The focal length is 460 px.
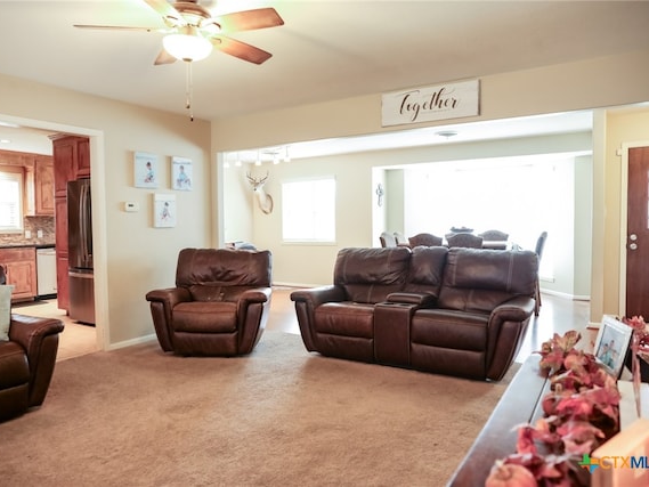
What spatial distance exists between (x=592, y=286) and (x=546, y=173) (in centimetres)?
352

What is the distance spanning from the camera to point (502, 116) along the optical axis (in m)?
3.92

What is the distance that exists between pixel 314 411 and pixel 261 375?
0.81 meters

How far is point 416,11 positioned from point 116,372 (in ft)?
11.4

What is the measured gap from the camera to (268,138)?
5.18m

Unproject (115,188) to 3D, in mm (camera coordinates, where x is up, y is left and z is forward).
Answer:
(550, 2099, 4527)

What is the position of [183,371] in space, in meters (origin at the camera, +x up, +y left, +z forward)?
(-1.06, 1.17, 3.74)

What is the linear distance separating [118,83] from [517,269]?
12.5ft

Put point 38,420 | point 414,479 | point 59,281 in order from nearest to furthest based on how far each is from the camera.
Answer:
point 414,479 < point 38,420 < point 59,281

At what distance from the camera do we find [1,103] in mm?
3667

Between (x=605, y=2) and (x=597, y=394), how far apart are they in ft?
7.99

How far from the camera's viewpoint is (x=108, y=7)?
8.52ft

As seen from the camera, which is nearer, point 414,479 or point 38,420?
point 414,479

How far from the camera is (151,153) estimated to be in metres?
4.87

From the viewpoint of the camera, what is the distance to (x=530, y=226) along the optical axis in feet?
27.1

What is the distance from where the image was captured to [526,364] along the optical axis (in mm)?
2076

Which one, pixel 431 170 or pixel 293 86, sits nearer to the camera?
pixel 293 86

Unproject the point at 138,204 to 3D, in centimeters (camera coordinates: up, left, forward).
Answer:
(41, 195, 474)

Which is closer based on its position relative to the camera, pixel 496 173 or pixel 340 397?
pixel 340 397

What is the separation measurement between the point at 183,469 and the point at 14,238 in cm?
670

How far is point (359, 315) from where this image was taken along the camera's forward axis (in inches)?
153

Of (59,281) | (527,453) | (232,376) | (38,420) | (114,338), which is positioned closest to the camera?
(527,453)

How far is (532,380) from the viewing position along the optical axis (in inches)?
73.0
